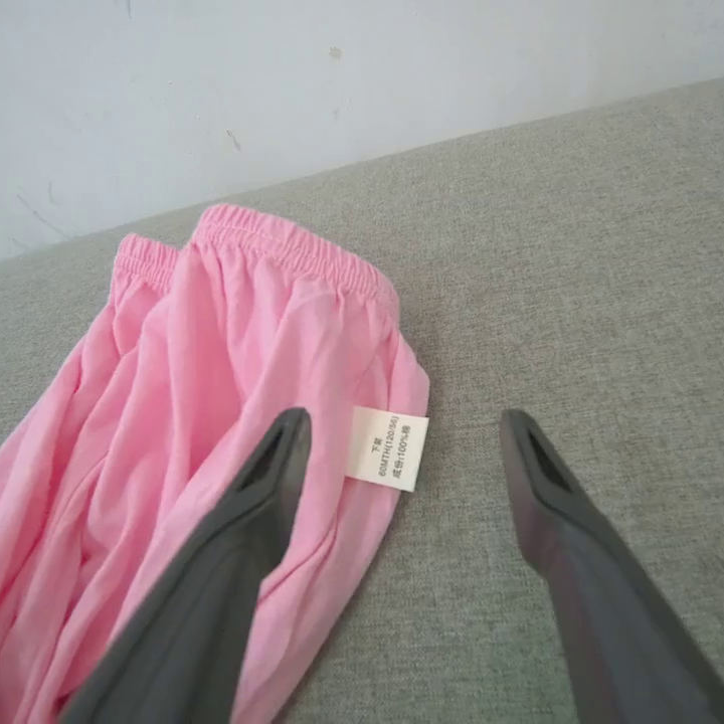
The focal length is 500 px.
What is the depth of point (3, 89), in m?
0.444
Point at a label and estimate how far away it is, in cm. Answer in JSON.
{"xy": [387, 447], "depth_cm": 16.2}
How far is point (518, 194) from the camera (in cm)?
26.9
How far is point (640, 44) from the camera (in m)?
0.410
